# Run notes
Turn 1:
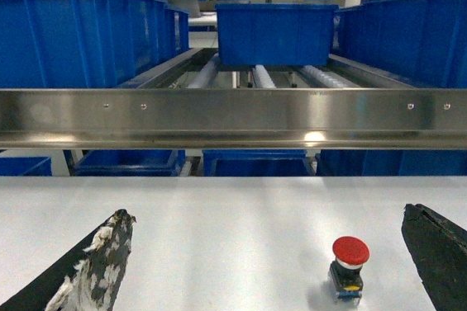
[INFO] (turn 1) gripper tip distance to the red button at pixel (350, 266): 29 cm
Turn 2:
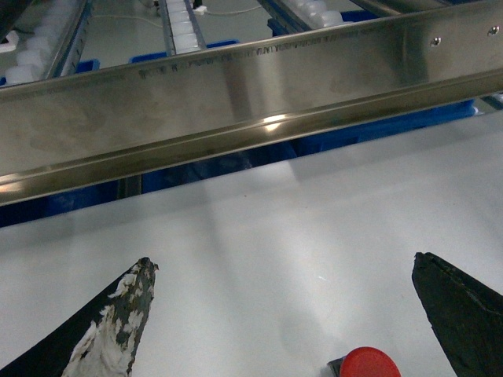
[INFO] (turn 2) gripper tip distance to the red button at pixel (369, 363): 14 cm
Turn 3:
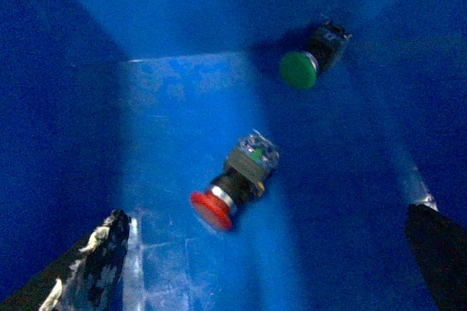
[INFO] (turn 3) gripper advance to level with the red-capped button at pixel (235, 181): 12 cm
